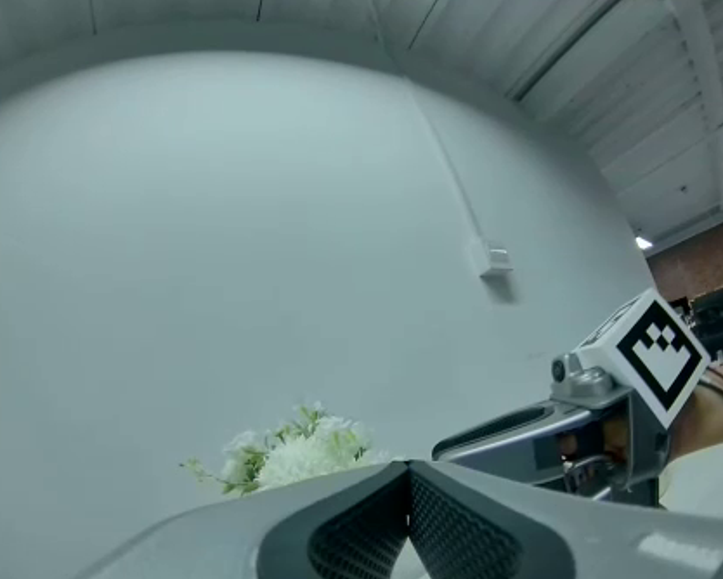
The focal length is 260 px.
- How far away from the viewer does the spot at (444, 559) sit? Use a full sentence.
- The distance between the lens and the spot at (444, 559) is 6.0 cm.
- Find the distance between the flowers at (290, 455) and the camera. Use a full sentence.
- The image puts the flowers at (290, 455) at a depth of 15.7 cm.
- Estimate the real-world distance between the flowers at (290, 455) and the spot at (444, 559). Use a full sentence.
- As the crow flies, the flowers at (290, 455) to the spot at (444, 559) is 12.5 cm.
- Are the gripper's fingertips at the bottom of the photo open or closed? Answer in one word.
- Closed
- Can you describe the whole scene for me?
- A wide-angle view looks past a gripper toward a large, pale wall, with white flowers and some greenery showing just beyond the gripper. On the right is another device carrying a white cube with a black-and-white square marker, and part of a person is visible behind it. A small white box is mounted on the wall, and a pale, panelled ceiling runs along the top.
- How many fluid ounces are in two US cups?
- Two US cups equal 16 US fluid ounces.
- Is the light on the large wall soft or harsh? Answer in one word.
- Soft
